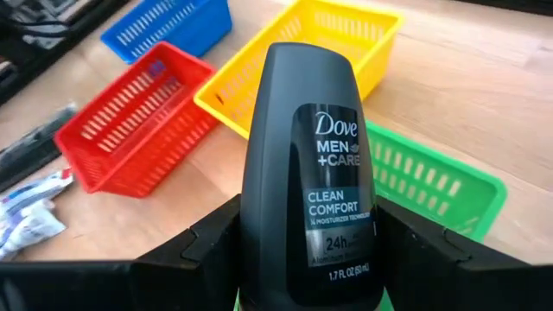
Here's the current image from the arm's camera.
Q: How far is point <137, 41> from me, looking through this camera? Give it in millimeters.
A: 398 mm or so.
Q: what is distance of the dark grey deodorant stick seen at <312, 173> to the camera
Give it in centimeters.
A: Looks like 7.3 cm.
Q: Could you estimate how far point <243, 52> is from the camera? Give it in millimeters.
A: About 259 mm from the camera.
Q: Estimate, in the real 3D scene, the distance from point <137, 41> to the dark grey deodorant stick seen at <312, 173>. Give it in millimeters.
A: I'd say 423 mm.
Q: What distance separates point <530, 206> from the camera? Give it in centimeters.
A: The depth is 18.4 cm.
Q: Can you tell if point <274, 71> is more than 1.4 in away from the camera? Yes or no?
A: Yes.
